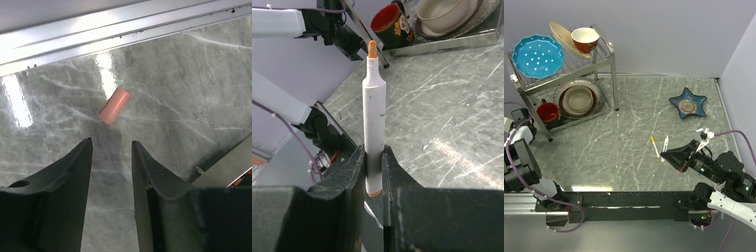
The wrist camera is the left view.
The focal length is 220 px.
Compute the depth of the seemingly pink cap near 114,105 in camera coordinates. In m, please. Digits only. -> 0.18
